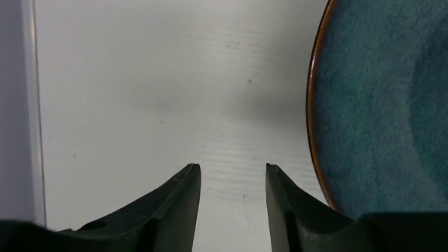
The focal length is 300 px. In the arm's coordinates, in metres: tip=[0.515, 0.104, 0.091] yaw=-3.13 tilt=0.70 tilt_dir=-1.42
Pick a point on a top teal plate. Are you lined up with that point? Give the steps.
Top teal plate: at (400, 81)
Going straight down, the gripper lands at: (248, 139)
Gap right in the image ≈ 0.078 m
Gap up in the image ≈ 0.044 m
Image right, in the arm's axes = (cos(yaw), sin(yaw)) = (cos(-3.13), sin(-3.13)) = (-1.000, -0.012)
Image up, in the arm's axes = (-sin(yaw), cos(yaw)) = (0.012, -1.000)
Move = gap right × image right + gap up × image up = 0.078 × (-1.000, -0.012) + 0.044 × (0.012, -1.000) = (-0.077, -0.045) m
New position = tip + move = (0.515, 0.104) + (-0.077, -0.045) = (0.438, 0.059) m
Length of the move = √((-0.077)² + (-0.045)²) = 0.089 m
Lined up (within 0.02 m)? 0.089 ≥ 0.02, so no
